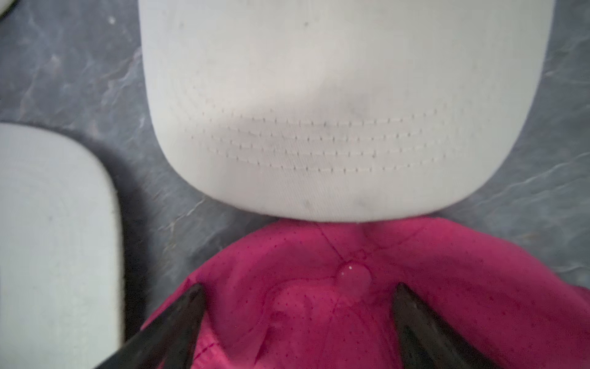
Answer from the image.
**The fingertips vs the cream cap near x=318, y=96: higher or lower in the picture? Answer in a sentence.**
In the picture, the fingertips appear lower than the cream cap near x=318, y=96.

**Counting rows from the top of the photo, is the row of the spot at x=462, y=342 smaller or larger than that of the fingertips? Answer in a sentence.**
The row number is larger for the spot at x=462, y=342.

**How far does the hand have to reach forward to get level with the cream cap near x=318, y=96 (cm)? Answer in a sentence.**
Depth-wise, along the approach, the cream cap near x=318, y=96 lies in front of the fingers by 2.9 cm.

